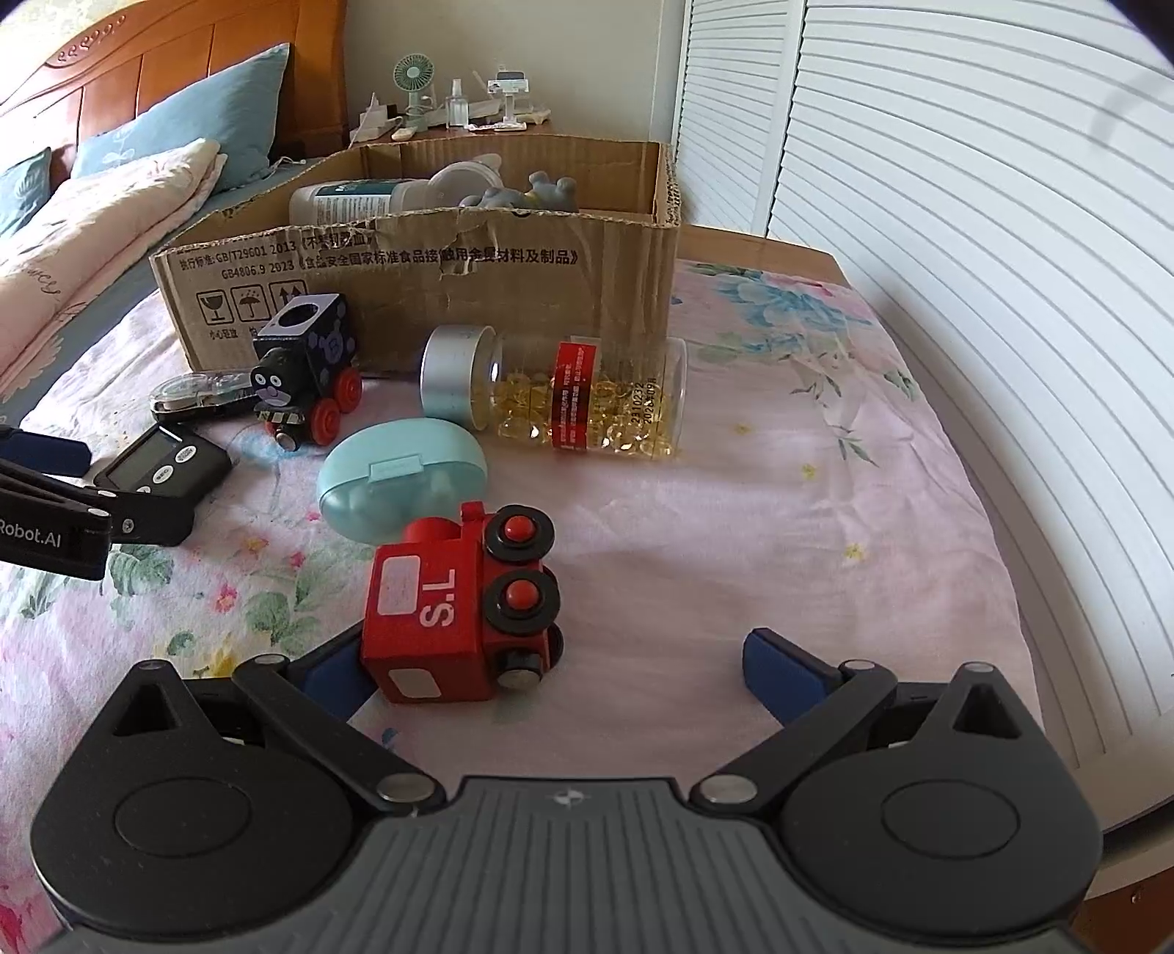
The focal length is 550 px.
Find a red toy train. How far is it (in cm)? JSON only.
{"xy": [462, 601], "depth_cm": 13.1}
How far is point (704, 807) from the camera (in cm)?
5.4
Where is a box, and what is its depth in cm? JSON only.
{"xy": [593, 273], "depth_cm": 19.1}
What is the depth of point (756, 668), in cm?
13.1
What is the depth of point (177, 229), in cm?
72.8
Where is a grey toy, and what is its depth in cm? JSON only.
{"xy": [556, 197], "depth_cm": 27.8}
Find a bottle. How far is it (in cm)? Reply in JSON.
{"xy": [527, 389], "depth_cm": 18.7}
